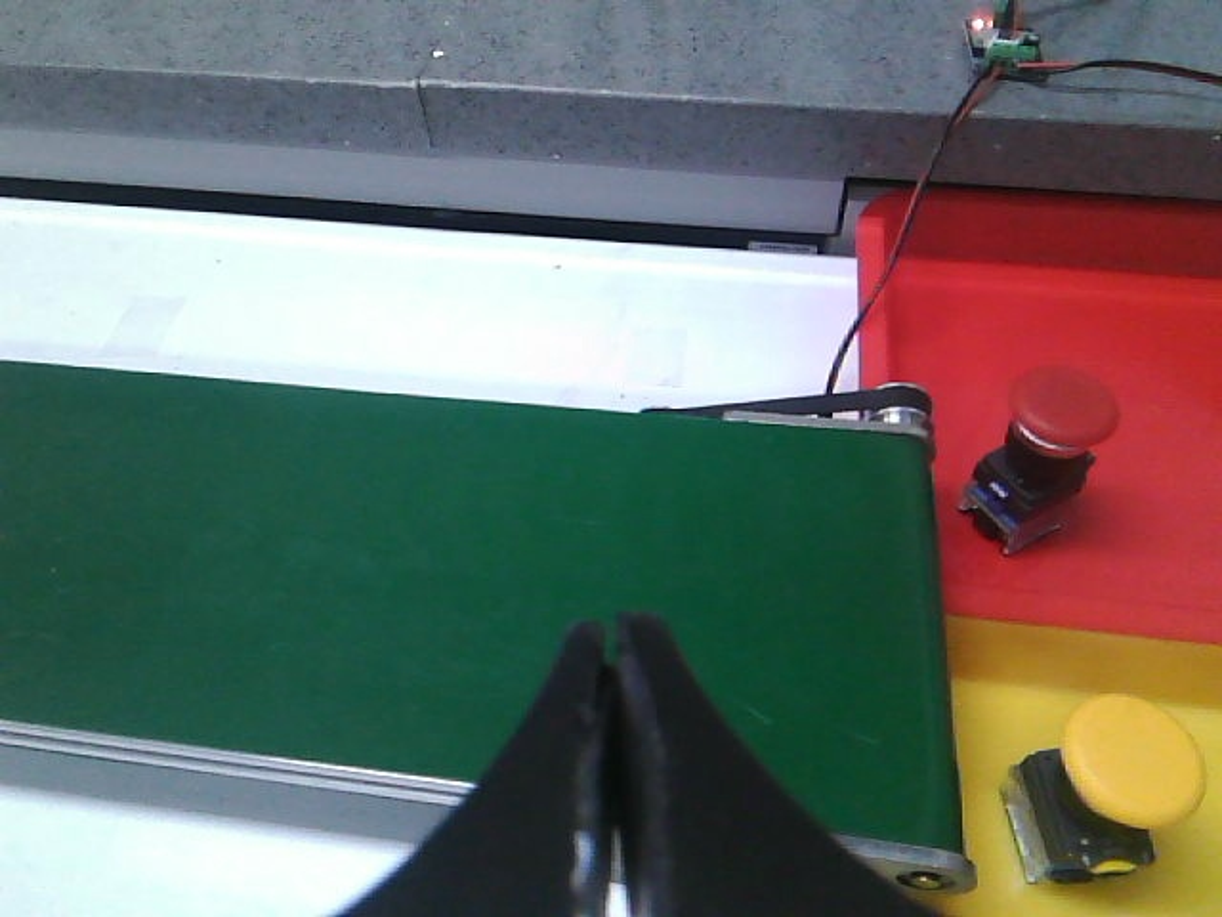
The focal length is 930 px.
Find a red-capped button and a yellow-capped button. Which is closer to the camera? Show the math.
Red-capped button: at (1035, 449), depth: about 34.7 cm
Yellow-capped button: at (1108, 784), depth: about 26.1 cm
Comparison: 26.1 < 34.7
Answer: yellow-capped button
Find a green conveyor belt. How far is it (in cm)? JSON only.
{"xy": [442, 575], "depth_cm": 32.2}
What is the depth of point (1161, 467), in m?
0.41
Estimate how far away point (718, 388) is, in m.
0.46
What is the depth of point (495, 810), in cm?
7.4
